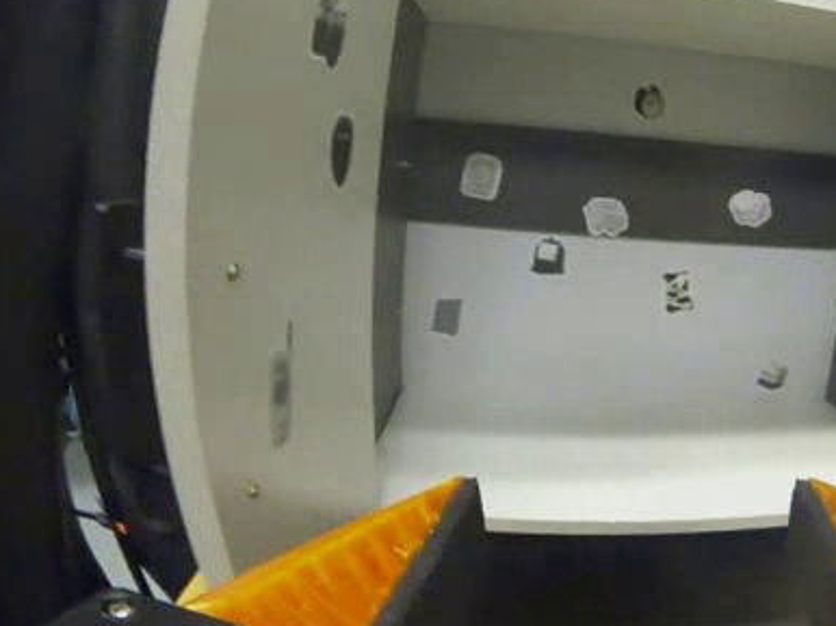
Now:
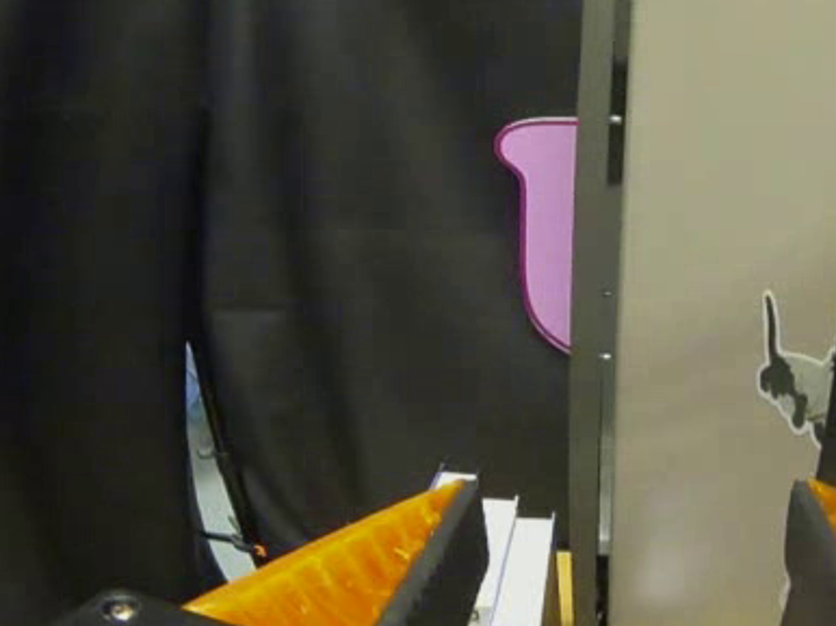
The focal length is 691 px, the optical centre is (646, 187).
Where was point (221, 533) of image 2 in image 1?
[89, 511]
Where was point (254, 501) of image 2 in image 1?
[115, 480]
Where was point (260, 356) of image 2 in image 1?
[120, 350]
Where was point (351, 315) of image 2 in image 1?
hidden
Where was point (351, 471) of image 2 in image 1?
hidden
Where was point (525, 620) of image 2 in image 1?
hidden
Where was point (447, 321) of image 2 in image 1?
hidden
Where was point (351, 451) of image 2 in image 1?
hidden
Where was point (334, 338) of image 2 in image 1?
hidden
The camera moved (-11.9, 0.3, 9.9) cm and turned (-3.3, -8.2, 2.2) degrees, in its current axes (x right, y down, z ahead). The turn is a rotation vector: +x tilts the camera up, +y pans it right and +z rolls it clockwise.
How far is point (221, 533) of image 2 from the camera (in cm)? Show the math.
In image 1: (89, 511)
Lens distortion: too large to triangulate
Depth ≈ 62.3 cm
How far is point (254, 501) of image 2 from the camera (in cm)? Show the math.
In image 1: (115, 480)
Lens distortion: too large to triangulate
Depth ≈ 63.6 cm
